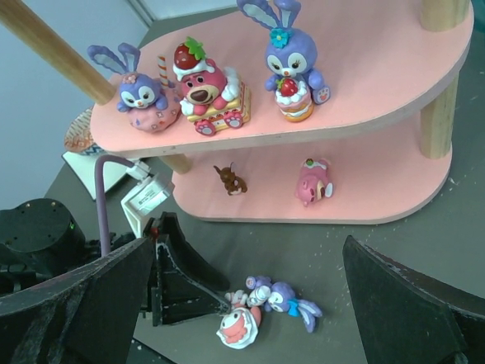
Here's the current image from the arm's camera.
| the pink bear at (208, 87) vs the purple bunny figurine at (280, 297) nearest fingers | The pink bear. |
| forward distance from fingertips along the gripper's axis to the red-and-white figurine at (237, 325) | 45 mm. |
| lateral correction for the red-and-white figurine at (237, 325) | Left. |
